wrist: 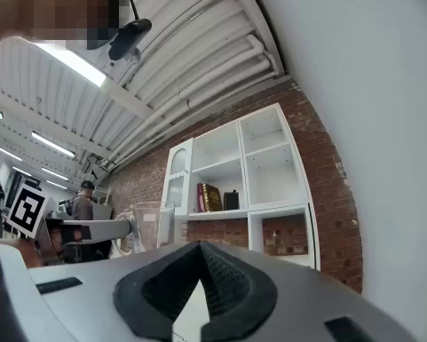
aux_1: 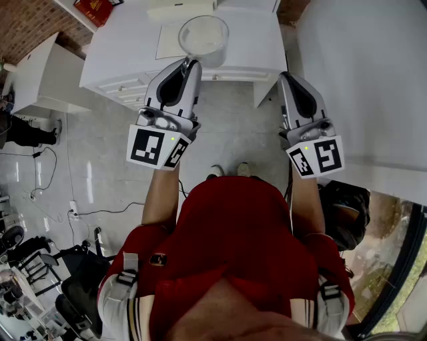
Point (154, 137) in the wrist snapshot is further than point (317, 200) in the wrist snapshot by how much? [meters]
Approx. 1.28 meters.

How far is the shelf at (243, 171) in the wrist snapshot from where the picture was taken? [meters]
Approx. 0.77 meters.

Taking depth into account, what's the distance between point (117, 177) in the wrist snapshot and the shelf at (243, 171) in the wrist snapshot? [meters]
Approx. 3.34 meters.

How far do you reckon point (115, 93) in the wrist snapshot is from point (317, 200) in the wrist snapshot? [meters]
Approx. 2.50 meters.

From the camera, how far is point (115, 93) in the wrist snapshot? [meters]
Approx. 1.46 meters.

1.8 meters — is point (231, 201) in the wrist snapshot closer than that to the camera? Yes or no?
Yes.

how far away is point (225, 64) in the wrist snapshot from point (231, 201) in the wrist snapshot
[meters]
Approx. 1.24 meters.

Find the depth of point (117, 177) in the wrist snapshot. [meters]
Approx. 2.88 meters.

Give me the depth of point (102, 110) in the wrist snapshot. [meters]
Approx. 1.82 meters.

